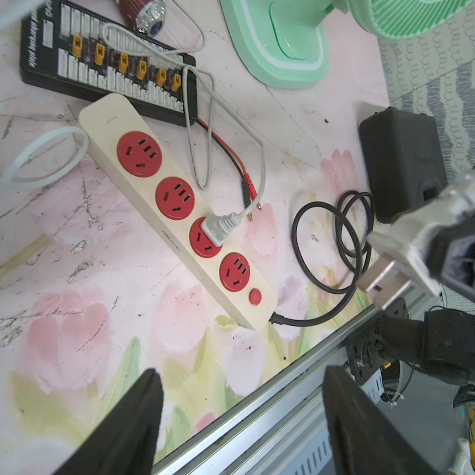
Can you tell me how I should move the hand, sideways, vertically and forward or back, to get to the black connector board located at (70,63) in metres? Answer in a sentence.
To bring the fingertips to the black connector board located at (70,63), the gripper must move 0.138 m to the left, 0.104 m up and 0.185 m forward.
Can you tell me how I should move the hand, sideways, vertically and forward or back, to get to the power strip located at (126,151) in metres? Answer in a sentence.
To bring the fingertips to the power strip located at (126,151), the gripper must move 0.096 m to the left, 0.044 m up and 0.161 m forward.
